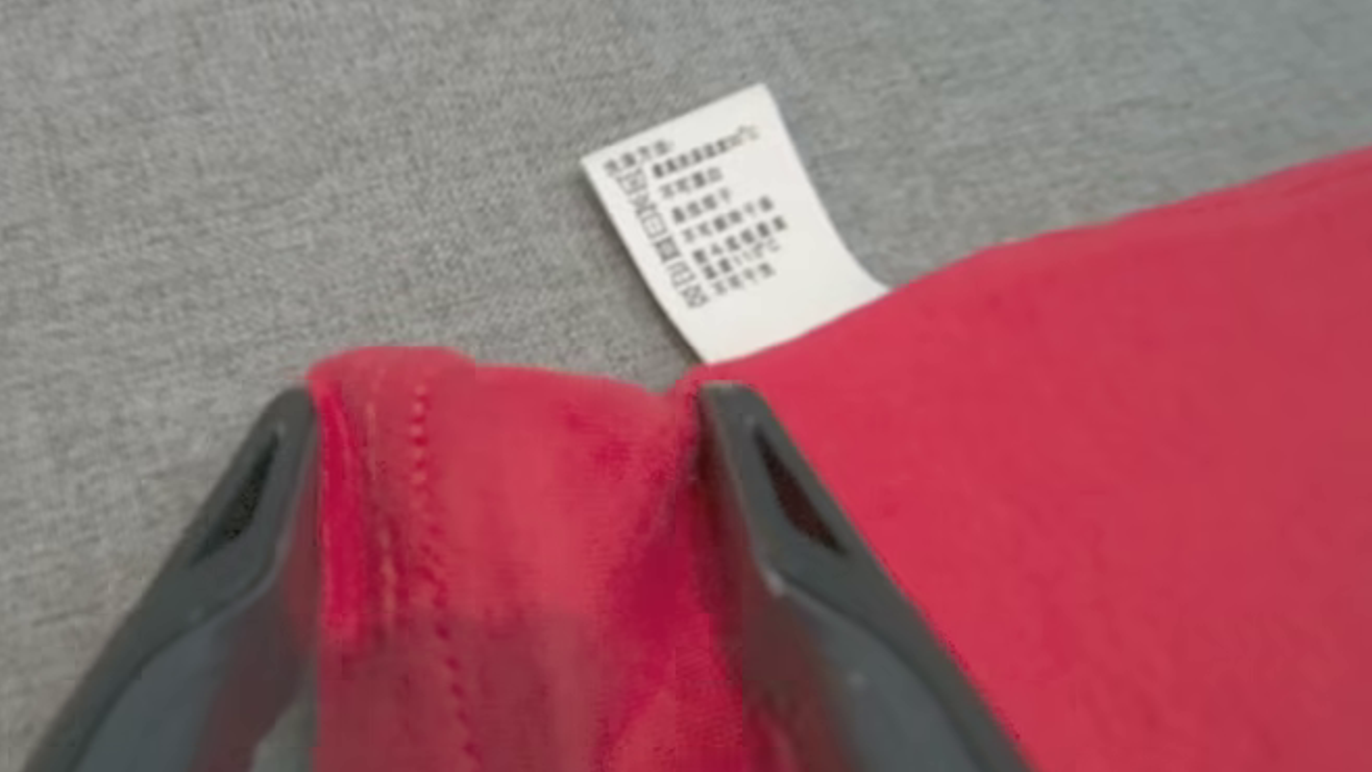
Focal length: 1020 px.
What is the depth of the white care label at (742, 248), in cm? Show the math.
Physical size ≈ 3.1 cm
Endpoints: (667, 121), (793, 335)
Size in pixels = sqrt((793 - 667)^2 + (335 - 121)^2) = 248 px
Distance from the camera = focal length * physical size / size in pixels = 1020 * 3.1 / 248 = 12.8 cm
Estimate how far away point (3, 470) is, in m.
0.10
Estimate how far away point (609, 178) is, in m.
0.12
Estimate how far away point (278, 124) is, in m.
0.12
